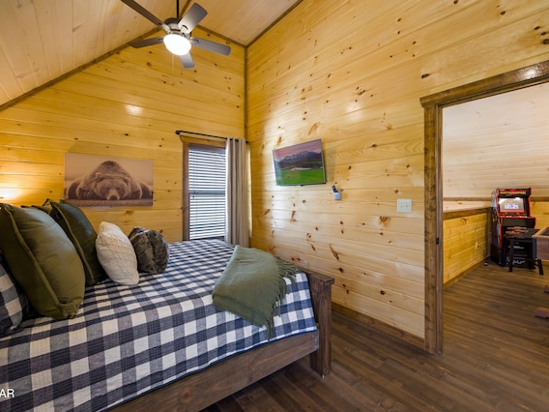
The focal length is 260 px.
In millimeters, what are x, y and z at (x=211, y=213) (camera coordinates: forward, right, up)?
(3900, -930, -109)

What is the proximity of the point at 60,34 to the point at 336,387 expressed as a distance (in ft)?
10.9

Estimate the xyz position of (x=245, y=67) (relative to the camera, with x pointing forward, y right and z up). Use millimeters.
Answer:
(4155, -444, 2194)

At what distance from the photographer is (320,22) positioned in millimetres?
2939

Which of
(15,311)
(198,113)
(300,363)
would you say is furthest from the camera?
(198,113)

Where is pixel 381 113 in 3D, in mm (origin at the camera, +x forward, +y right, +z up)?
(2345, 972, 836)

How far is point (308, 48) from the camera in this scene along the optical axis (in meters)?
3.08

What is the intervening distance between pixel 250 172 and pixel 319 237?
5.46 feet

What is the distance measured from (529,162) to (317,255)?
366 cm

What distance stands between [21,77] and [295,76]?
2.67 meters

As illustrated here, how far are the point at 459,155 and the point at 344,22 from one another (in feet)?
9.98

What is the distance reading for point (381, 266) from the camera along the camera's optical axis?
2376mm

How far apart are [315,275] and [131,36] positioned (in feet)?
11.2

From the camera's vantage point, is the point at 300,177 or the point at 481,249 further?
the point at 481,249

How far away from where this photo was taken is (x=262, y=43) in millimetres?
3825

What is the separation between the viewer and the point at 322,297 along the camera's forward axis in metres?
1.75

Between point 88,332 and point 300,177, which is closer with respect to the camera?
point 88,332

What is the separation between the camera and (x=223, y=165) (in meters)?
3.99

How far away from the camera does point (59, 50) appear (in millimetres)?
2342

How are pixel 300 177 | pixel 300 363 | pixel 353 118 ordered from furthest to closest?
pixel 300 177 > pixel 353 118 > pixel 300 363

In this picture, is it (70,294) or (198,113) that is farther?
(198,113)

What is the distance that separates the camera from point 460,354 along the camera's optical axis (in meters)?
2.00

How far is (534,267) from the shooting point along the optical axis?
401 cm
